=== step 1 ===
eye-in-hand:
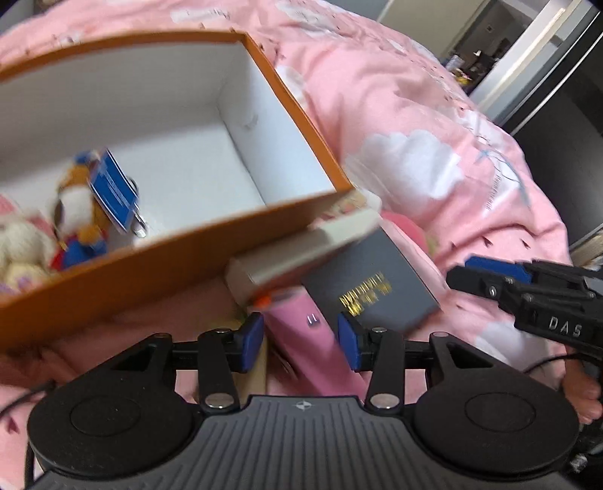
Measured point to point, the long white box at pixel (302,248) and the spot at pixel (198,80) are 229 millimeters apart.
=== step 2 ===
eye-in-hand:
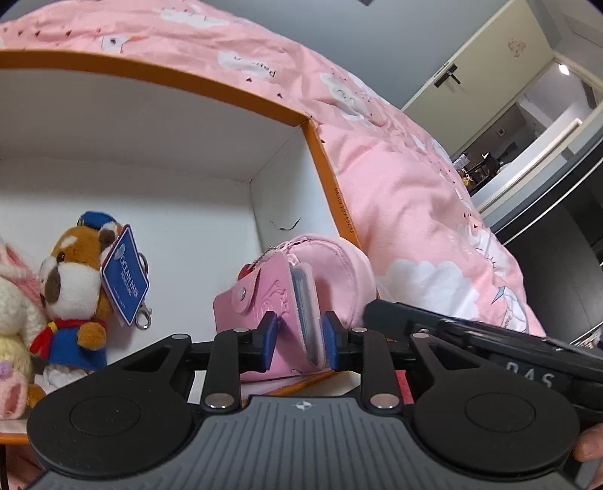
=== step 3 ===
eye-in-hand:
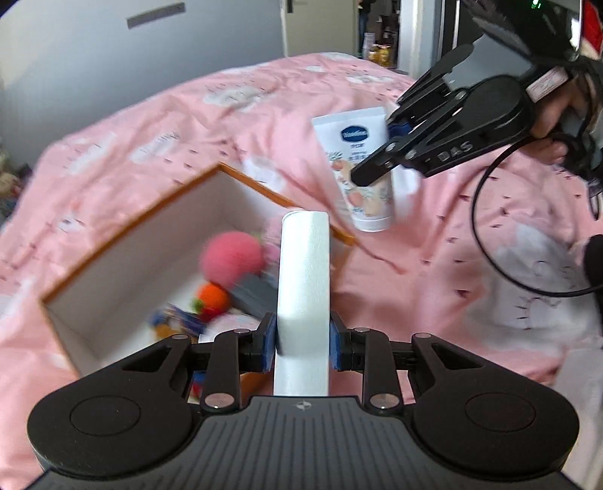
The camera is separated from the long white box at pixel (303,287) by 141 millimeters.
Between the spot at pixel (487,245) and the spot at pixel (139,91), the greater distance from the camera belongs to the spot at pixel (139,91).
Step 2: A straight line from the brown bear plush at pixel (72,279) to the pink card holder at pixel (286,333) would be 124 millimeters long.
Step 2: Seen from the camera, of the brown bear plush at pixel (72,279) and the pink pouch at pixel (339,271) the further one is the pink pouch.
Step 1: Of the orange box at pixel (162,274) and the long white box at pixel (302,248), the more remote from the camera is the long white box.
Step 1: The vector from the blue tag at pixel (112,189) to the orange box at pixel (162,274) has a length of 84 millimeters.
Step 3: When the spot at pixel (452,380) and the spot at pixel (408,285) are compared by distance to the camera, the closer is the spot at pixel (452,380).
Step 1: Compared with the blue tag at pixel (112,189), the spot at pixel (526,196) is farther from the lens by 115 millimeters.
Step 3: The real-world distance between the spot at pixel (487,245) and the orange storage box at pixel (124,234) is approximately 424 millimeters.
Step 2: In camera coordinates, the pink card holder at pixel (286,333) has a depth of 151 millimeters.
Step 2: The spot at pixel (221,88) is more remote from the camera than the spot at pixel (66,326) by 76 millimeters.
